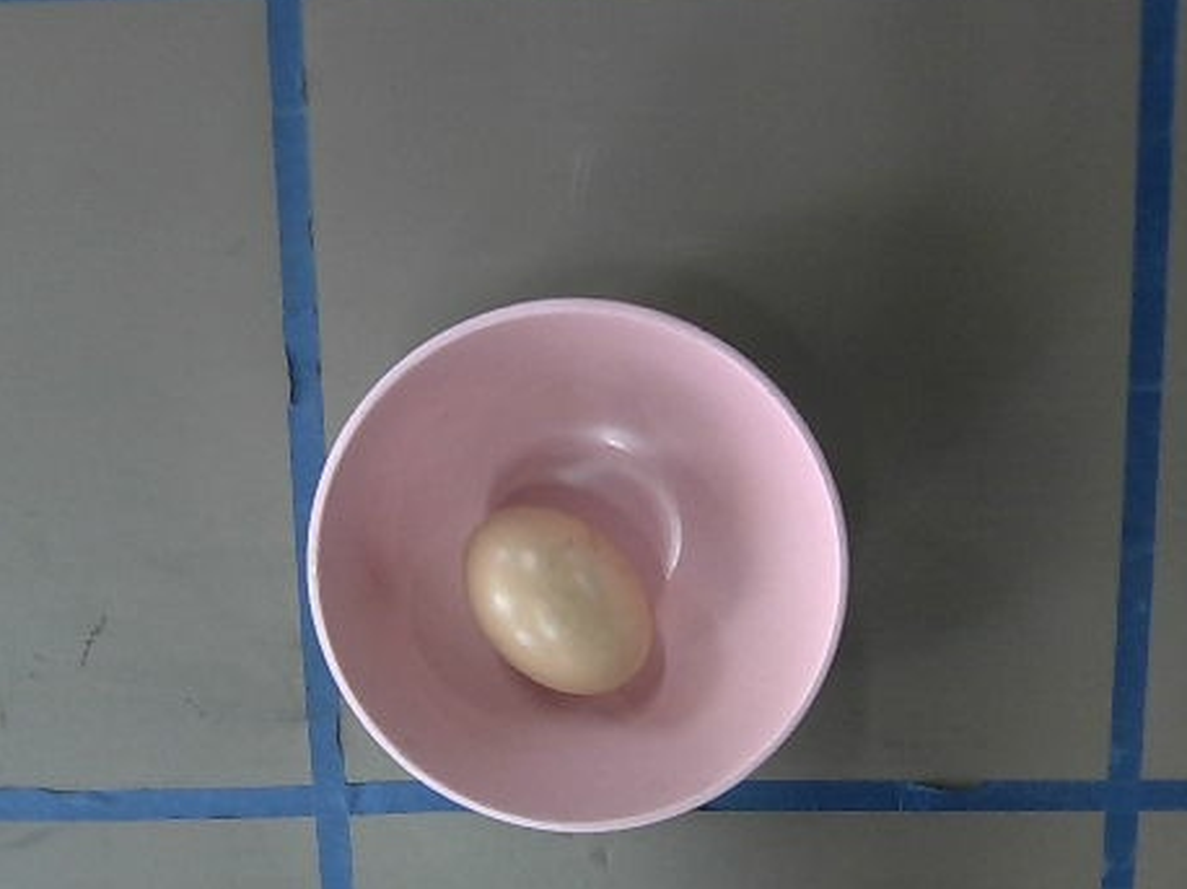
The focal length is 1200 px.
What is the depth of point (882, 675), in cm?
35.7
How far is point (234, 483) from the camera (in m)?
0.35
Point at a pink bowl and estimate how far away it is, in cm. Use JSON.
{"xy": [605, 410], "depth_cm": 33.4}
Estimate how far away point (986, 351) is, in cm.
34.0
